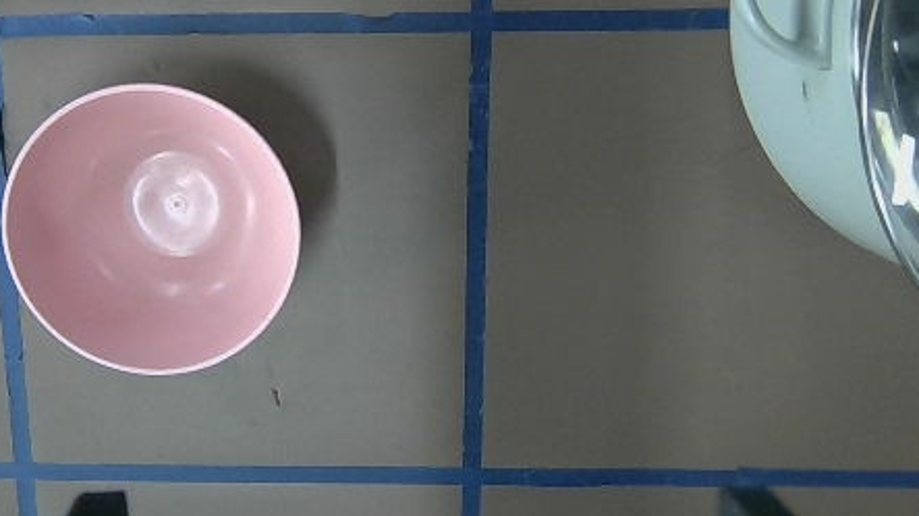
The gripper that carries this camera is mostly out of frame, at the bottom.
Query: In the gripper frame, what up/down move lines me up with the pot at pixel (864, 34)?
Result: Shift 85 mm up.
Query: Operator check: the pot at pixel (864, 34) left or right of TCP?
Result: Right, that's it.
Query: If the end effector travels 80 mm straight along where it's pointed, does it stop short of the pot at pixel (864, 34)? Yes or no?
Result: yes
